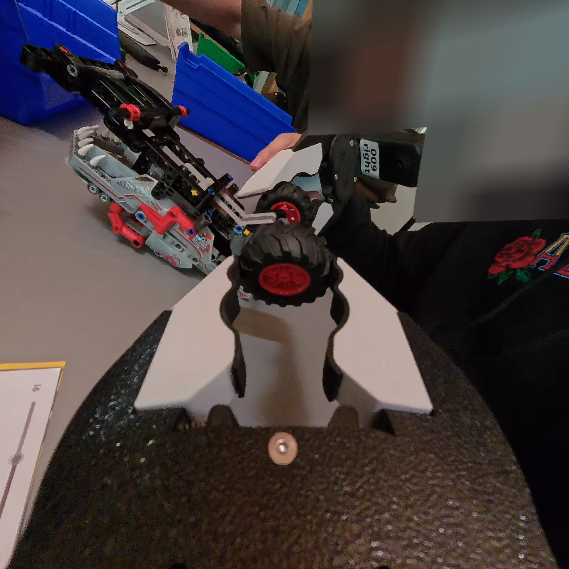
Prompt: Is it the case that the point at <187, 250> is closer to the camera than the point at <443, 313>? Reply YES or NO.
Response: YES.

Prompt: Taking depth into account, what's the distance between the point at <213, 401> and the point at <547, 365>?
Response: My estimate is 24.2 cm.

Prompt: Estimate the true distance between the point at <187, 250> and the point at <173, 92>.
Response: Somewhere around 39.0 cm.

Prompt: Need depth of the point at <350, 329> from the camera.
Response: Somewhere near 8.6 cm.

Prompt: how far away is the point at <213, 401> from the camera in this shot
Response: That's 6.7 cm.

